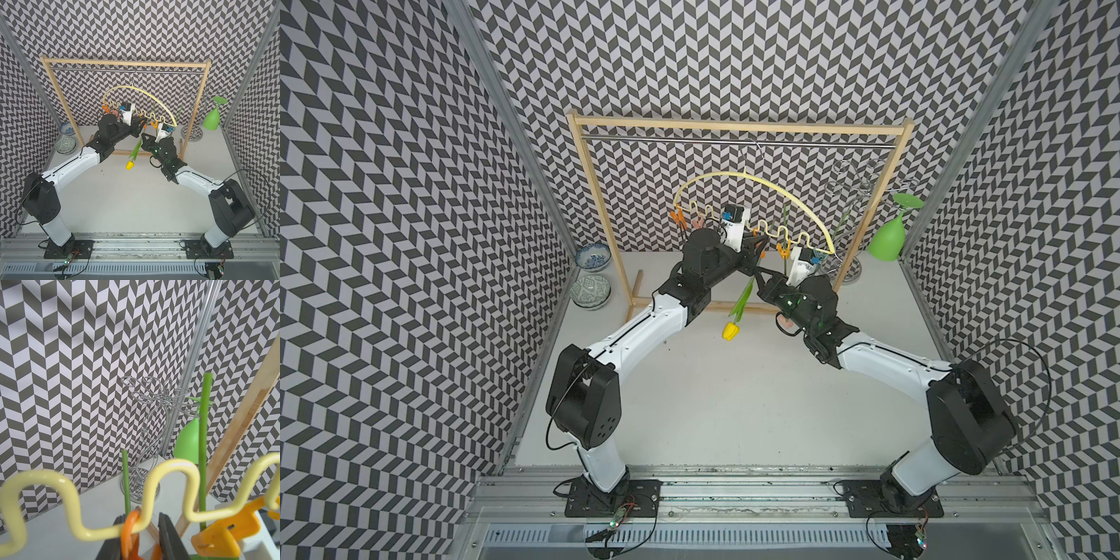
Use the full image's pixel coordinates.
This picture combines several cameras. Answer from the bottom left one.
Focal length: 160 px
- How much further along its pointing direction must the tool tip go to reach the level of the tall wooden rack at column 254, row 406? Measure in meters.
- Approx. 0.145 m.
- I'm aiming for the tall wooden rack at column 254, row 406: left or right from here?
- Should be right.
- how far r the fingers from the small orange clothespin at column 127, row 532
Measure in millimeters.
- 21 mm from the fingertips.
